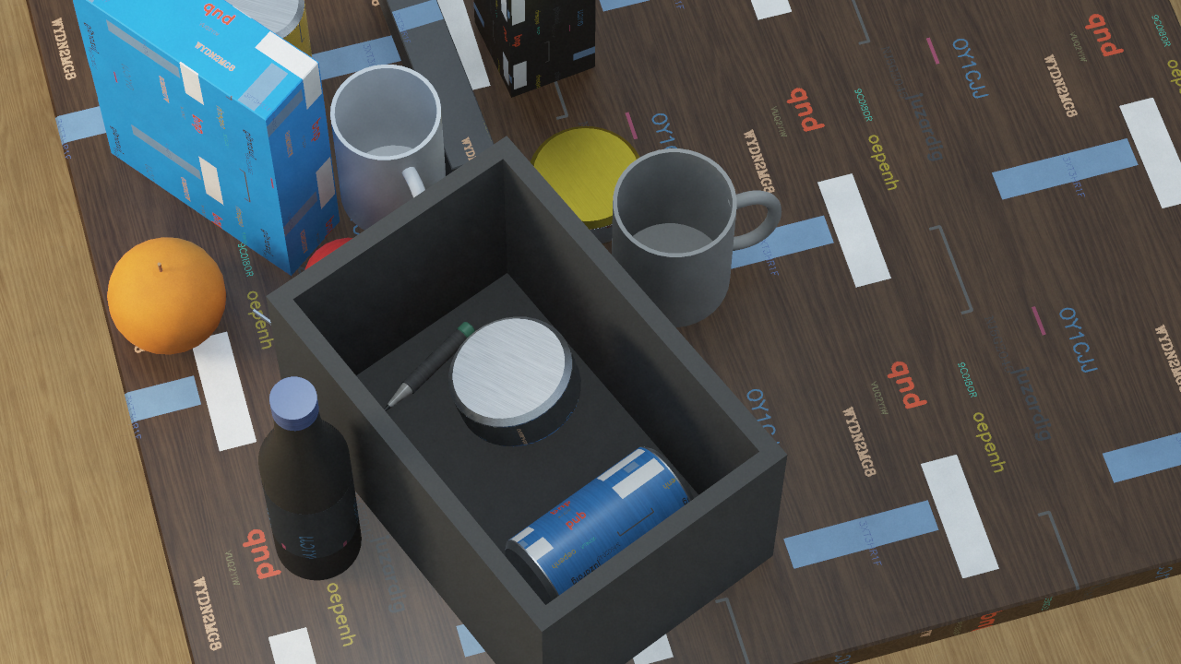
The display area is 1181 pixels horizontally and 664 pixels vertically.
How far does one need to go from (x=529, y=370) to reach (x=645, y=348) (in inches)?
3.20

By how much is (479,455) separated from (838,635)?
11.08 inches

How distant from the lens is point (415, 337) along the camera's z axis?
2.337 meters

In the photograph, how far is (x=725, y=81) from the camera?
2.437 metres

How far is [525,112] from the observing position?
2.424 metres

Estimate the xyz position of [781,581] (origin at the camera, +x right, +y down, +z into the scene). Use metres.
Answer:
(0.132, 0.172, 2.258)

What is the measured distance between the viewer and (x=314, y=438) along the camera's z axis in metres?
2.092

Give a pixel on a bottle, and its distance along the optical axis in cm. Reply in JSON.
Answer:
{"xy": [308, 486], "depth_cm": 212.4}

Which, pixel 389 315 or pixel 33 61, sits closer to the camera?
pixel 389 315

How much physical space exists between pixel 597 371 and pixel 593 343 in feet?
0.122

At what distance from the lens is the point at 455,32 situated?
2.454 m

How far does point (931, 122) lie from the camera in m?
2.422

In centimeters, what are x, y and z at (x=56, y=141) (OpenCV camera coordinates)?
(-56.6, -20.2, 347.0)

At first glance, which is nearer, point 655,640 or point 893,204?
point 655,640

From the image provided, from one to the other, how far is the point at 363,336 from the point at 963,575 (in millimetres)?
448

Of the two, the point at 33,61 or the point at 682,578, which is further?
the point at 33,61

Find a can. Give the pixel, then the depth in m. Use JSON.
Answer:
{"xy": [515, 381], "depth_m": 2.169}

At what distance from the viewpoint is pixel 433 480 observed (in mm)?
2105

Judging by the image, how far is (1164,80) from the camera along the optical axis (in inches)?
96.03
